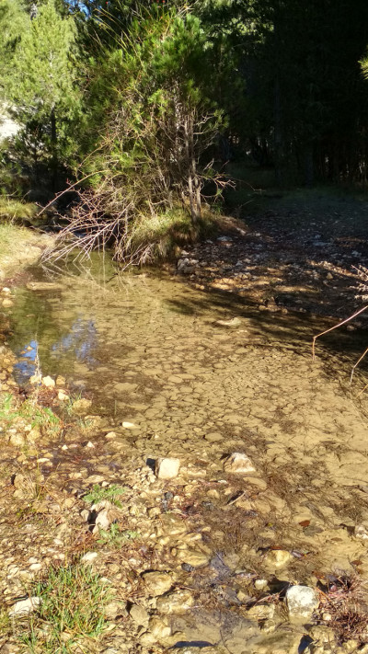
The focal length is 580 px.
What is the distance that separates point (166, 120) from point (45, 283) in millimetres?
3371

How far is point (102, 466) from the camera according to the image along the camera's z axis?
364 cm

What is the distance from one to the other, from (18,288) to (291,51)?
34.9 ft

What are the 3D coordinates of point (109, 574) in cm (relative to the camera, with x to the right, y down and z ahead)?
(-35, 115, 272)

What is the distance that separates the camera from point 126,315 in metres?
7.06

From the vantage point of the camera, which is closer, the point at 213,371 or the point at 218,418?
the point at 218,418

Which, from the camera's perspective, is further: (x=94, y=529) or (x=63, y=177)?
(x=63, y=177)

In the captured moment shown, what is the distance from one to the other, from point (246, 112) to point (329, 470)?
31.5ft

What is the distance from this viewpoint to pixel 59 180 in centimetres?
1447

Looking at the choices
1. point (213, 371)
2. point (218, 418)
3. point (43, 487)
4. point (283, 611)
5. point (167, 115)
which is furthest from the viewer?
point (167, 115)

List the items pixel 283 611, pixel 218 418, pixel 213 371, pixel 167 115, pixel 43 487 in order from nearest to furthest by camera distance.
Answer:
1. pixel 283 611
2. pixel 43 487
3. pixel 218 418
4. pixel 213 371
5. pixel 167 115

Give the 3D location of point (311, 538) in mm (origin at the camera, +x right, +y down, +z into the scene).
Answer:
(670, 1112, 3067)

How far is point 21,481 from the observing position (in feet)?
10.9

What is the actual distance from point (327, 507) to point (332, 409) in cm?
129

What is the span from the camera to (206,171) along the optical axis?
10460 mm

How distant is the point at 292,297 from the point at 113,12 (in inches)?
262

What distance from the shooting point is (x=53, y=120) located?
13597 millimetres

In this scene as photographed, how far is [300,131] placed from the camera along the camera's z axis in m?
16.3

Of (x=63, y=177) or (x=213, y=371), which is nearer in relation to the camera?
(x=213, y=371)

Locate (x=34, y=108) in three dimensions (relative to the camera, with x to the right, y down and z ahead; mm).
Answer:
(-3426, -5020, 13284)

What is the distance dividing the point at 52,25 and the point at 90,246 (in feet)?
22.1

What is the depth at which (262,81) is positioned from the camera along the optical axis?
16.2 metres

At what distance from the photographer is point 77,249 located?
11.7 m
